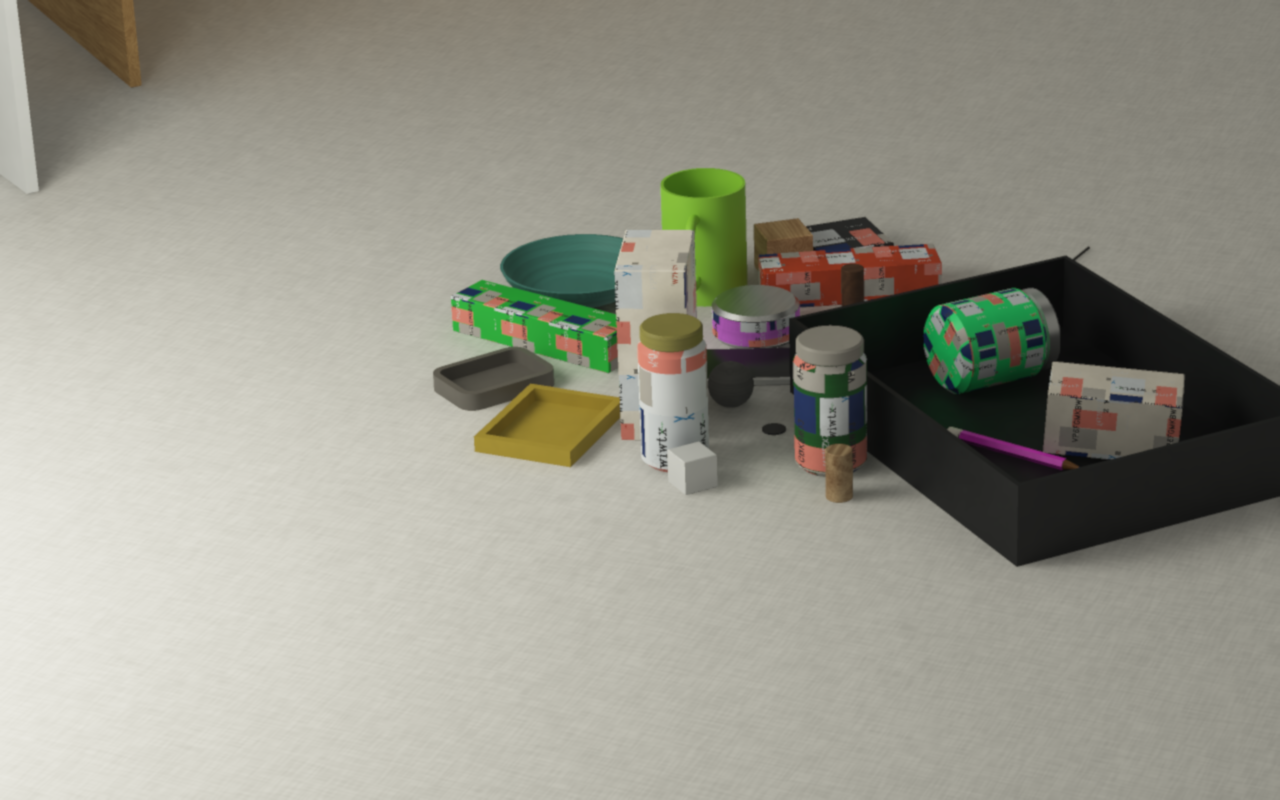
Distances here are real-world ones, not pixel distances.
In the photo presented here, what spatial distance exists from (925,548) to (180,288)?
0.939 metres

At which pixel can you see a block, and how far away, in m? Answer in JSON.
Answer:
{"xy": [692, 468], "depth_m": 2.894}

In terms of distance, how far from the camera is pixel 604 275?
3346 mm

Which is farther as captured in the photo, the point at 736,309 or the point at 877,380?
the point at 736,309

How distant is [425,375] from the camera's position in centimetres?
315.1

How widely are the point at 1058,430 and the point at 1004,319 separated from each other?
162 mm

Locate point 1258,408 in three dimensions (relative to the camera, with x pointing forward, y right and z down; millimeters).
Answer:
(2917, 544, 7)

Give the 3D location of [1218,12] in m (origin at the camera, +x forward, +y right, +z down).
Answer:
(4.047, 0.705, -0.472)

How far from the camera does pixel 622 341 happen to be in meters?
2.965

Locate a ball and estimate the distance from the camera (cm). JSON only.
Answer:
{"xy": [730, 384], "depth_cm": 303.6}

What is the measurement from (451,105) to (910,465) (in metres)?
1.117

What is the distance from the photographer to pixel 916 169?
360.0 centimetres

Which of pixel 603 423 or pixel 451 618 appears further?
pixel 603 423

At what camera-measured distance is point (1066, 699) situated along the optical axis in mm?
2560

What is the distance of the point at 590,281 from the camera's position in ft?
10.944

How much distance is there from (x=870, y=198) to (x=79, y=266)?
83.3 cm

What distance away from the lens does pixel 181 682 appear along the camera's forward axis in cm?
263.1

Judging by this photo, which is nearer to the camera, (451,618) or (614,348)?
(451,618)

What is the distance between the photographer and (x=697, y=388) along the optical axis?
114.62 inches
